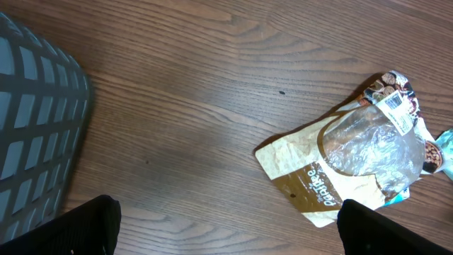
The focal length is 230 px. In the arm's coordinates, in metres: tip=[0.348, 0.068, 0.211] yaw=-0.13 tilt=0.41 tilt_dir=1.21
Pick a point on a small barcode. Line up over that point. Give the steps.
Small barcode: pixel (393, 102)
Where the gripper would land: (210, 144)
Error right in the picture ≈ 0.227 m
Error up in the picture ≈ 0.059 m
Picture right, in the arm's axes = (cos(yaw), sin(yaw)) = (cos(-0.13), sin(-0.13)) = (0.992, -0.130)
Picture up, in the arm's axes = (-sin(yaw), cos(yaw)) = (0.130, 0.992)
Move = error right · picture right + error up · picture up = 0.227 · (0.992, -0.130) + 0.059 · (0.130, 0.992) = (0.233, 0.029) m
New position = tip + move = (0.348, 0.068) + (0.233, 0.029) = (0.581, 0.097) m
Distance to move = √(0.233² + 0.029²) = 0.235 m
Lined up before moving (within 0.02 m)? 0.235 ≥ 0.02, so no
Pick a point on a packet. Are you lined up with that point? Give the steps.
Packet: pixel (352, 158)
Where the gripper would land: (210, 144)
Error right in the picture ≈ 0.173 m
Error up in the picture ≈ -0.011 m
Picture right, in the arm's axes = (cos(yaw), sin(yaw)) = (cos(-0.13), sin(-0.13)) = (0.992, -0.130)
Picture up, in the arm's axes = (-sin(yaw), cos(yaw)) = (0.130, 0.992)
Move = error right · picture right + error up · picture up = 0.173 · (0.992, -0.130) + (-0.011) · (0.130, 0.992) = (0.170, -0.033) m
New position = tip + move = (0.348, 0.068) + (0.170, -0.033) = (0.518, 0.035) m
Distance to move = √(0.170² + (-0.033)²) = 0.173 m
Lined up (within 0.02 m)? 0.173 ≥ 0.02, so no
